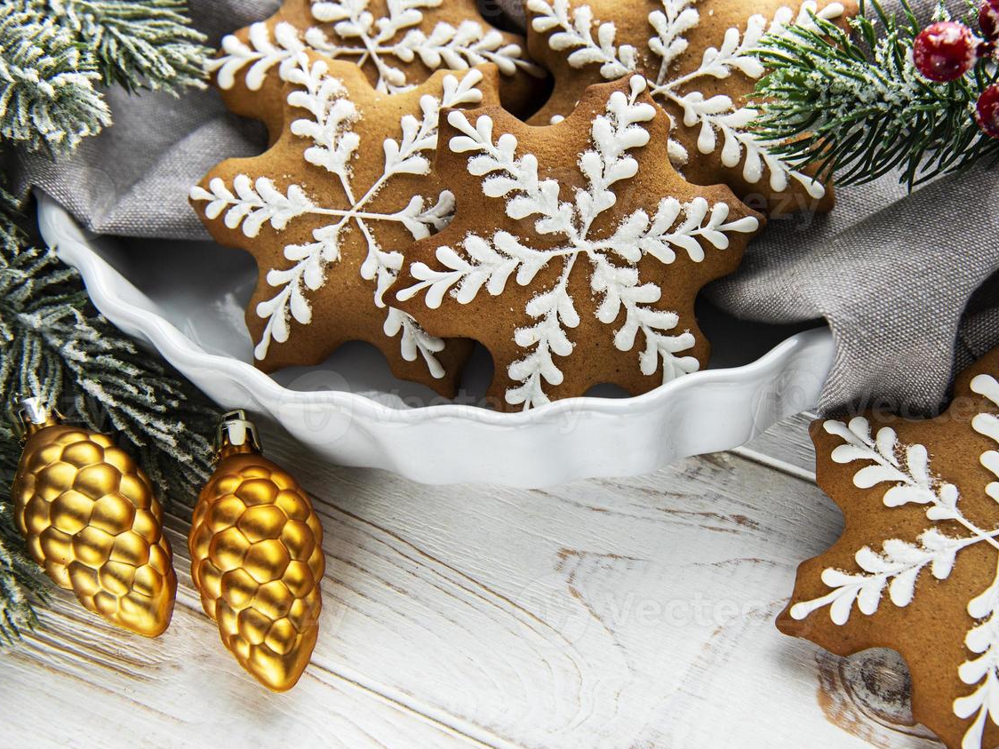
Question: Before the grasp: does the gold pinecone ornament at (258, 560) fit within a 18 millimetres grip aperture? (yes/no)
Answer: no

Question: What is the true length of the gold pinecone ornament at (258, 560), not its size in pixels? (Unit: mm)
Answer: 80

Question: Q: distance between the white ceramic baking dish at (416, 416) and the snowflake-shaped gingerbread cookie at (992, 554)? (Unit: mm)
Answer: 167

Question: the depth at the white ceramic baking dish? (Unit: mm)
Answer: 385

